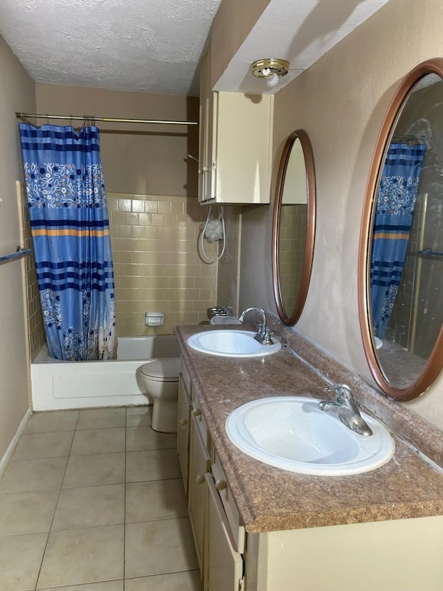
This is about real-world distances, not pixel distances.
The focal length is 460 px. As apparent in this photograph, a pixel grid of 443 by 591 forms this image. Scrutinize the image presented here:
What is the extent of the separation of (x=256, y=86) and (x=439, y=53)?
1.22m

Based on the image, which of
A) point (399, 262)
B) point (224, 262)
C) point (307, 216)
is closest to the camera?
point (399, 262)

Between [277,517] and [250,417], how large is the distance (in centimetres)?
46

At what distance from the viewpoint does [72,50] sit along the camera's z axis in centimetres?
280

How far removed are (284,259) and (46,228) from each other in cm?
178

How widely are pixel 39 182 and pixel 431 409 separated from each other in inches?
112

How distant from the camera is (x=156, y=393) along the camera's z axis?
2902 mm

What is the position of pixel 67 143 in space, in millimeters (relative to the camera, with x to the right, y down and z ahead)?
(-1058, -1046, 3156)

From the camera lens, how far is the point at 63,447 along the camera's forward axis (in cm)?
278

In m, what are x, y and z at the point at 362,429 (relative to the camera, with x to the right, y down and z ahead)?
(0.38, 0.37, 1.25)

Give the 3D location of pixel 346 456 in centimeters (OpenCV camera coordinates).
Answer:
(34, 43, 124)

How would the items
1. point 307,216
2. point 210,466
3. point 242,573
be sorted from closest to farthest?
point 242,573 → point 210,466 → point 307,216

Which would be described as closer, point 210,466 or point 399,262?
point 399,262

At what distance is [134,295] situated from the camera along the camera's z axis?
3992 mm

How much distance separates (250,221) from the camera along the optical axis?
9.58 ft

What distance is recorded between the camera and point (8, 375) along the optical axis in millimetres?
2699

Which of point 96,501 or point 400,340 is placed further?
point 96,501

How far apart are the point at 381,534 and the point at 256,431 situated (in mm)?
466

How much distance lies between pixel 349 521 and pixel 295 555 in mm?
151

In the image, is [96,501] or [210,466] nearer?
[210,466]

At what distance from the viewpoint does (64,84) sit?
352 centimetres

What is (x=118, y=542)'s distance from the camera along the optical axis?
2.00 m

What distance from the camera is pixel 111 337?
3.46 metres
